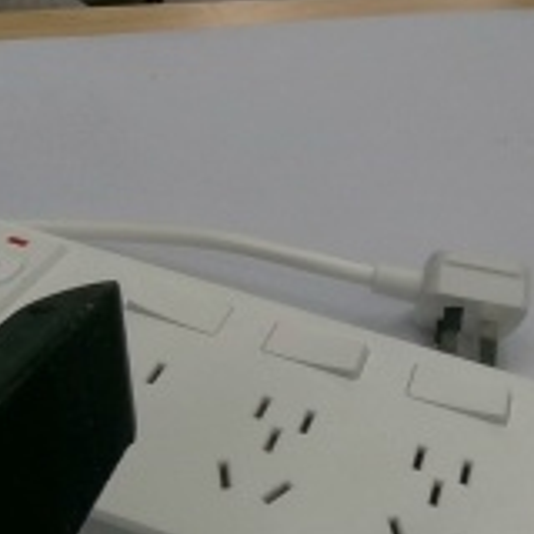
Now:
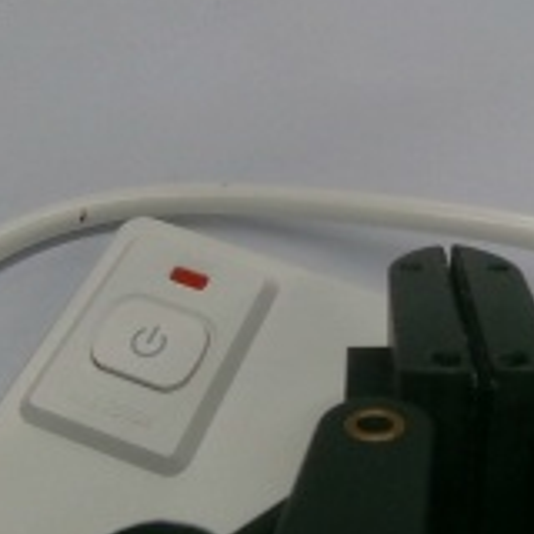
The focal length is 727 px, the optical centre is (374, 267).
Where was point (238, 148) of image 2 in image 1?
[69, 210]
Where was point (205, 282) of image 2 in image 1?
[26, 243]
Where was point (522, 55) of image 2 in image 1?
[264, 175]
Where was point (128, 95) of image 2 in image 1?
[3, 180]
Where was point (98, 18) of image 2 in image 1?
out of view
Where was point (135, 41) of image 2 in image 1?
[13, 153]
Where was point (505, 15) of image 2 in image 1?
[259, 155]
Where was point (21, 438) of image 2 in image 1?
out of view
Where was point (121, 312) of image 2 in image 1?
out of view
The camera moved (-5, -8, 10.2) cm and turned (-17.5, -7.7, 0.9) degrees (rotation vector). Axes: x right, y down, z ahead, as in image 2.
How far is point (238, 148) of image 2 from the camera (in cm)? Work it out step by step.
Match in image 1: (69, 210)
Lens distortion: small
Without the rotation = (69, 210) rotated by (17.5, 7.7, -0.9) degrees = (159, -14)
Disparity in y = -14 - 148 = -162 px
Pixels from centre = -14 - 267 = -281 px
Depth = (focal length * move down - pixels from centre * move ahead) / disparity = (727 * (-8) - (-281) * 10.2) / (-162) = (-5816 - (-2866.2)) / (-162) = -2949.8 / (-162) = 18.2 cm
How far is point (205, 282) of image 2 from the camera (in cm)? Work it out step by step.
Match in image 1: (26, 243)
Lens distortion: small
Without the rotation = (26, 243) rotated by (17.5, 7.7, -0.9) degrees = (122, 24)
Disparity in y = 24 - 282 = -258 px
Pixels from centre = 24 - 267 = -243 px
Depth = (focal length * move down - pixels from centre * move ahead) / disparity = (727 * (-8) - (-243) * 10.2) / (-258) = (-5816 - (-2478.6)) / (-258) = -3337.4 / (-258) = 12.9 cm
